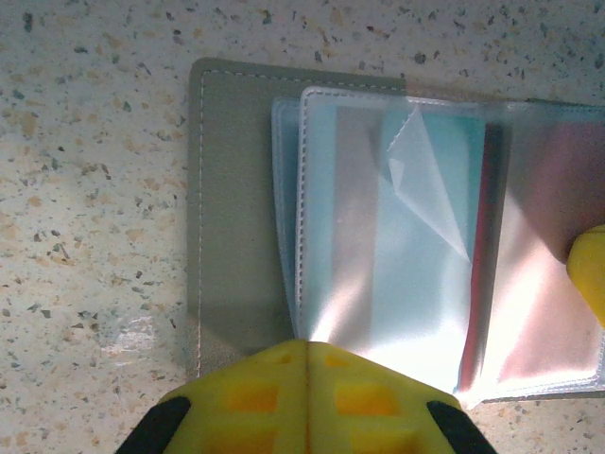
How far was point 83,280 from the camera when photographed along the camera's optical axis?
0.102 metres

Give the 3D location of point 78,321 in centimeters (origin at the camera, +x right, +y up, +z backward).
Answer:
(-6.4, -2.7, -10.4)

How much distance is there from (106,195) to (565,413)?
0.179 m

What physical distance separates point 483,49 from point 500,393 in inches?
4.36

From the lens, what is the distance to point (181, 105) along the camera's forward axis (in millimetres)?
99

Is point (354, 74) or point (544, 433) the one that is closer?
point (354, 74)

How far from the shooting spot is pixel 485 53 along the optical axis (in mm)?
112

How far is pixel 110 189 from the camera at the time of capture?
0.100 meters

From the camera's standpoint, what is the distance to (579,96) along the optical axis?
120 millimetres

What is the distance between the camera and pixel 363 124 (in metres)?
0.097

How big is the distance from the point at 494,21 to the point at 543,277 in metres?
0.081

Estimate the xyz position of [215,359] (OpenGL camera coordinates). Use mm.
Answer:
(-26, -39, -108)

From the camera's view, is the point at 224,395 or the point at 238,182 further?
the point at 238,182

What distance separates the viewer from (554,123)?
0.363ft

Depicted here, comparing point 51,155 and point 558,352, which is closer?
point 51,155

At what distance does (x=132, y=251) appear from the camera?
0.338 feet
